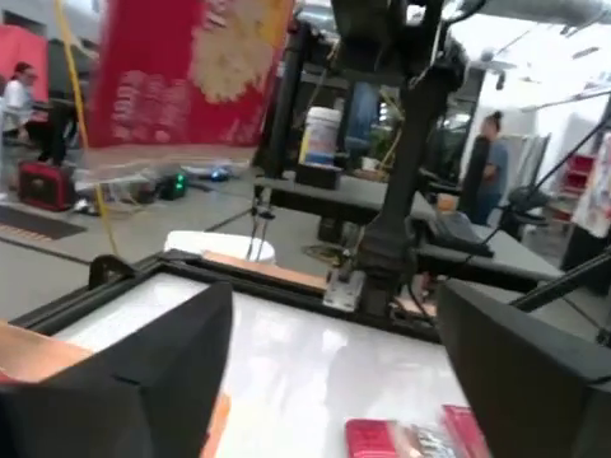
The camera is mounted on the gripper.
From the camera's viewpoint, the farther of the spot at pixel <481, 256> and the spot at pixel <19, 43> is the spot at pixel <19, 43>.
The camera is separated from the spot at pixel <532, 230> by 5.2 m.
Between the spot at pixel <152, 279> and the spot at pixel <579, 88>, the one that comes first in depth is the spot at pixel <152, 279>.
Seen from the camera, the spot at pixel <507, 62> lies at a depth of 5.2 m.
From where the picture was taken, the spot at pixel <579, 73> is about 4.9 m away.
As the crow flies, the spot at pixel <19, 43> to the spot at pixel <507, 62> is 5.8 m.
